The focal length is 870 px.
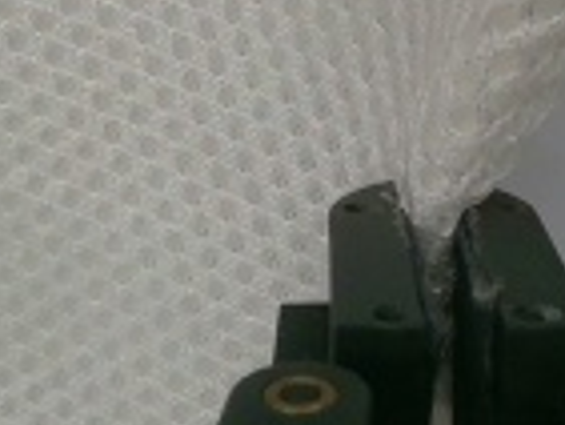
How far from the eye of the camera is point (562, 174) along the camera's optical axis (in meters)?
0.13

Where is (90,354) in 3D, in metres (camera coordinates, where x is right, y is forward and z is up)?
(-0.026, 0.123, -0.020)

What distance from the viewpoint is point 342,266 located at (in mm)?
86

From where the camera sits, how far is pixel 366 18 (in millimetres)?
123

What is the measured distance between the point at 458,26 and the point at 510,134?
1.8 centimetres

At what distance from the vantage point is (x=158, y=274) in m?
0.12

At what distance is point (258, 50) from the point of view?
0.422 feet

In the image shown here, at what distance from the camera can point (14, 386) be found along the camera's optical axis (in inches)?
4.98

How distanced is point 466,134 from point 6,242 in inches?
2.87

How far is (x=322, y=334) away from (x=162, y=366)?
0.130 ft

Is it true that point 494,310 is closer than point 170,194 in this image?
Yes

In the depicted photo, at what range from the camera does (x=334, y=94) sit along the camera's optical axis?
0.12m

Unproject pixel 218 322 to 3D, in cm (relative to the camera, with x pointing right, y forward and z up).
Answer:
(-0.8, 11.7, -1.5)

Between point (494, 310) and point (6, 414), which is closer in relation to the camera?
point (494, 310)

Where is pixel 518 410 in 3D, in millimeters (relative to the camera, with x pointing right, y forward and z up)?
(20, 73, -17)

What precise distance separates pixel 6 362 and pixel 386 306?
7.2 cm

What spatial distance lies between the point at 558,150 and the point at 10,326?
0.09 metres

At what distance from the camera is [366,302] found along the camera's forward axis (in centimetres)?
7.8

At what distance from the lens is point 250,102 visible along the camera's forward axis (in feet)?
0.41

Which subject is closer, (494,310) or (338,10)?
(494,310)

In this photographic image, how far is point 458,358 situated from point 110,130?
6.9 cm
